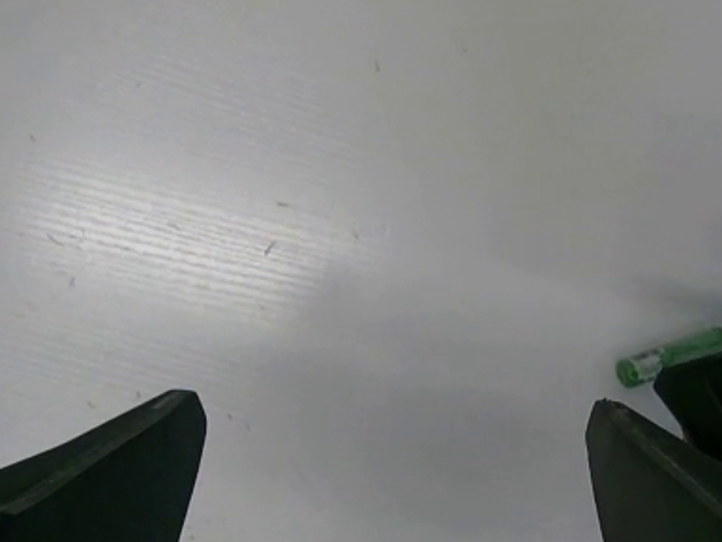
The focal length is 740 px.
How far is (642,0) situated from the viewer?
0.445 metres

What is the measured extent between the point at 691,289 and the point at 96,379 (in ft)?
1.166

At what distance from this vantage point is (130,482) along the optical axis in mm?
112

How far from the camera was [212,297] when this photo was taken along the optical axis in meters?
0.425

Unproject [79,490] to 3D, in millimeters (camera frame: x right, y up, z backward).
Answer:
(-36, -28, -95)

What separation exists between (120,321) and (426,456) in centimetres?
19.1

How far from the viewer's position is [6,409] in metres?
0.417

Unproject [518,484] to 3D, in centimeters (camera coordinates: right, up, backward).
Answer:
(9.5, -12.9, -43.1)

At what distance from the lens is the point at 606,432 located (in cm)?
13.5

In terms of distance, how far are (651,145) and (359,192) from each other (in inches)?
7.11

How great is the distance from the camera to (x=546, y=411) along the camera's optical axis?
1.421 feet

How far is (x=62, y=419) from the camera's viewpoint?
0.418m

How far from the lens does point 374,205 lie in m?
0.432

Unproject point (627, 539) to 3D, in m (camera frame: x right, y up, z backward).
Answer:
(0.046, -0.046, -0.120)

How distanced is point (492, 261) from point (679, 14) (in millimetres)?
191

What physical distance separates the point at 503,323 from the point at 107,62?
10.50 inches

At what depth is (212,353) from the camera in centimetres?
42.4

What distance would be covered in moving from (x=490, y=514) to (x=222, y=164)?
258 millimetres
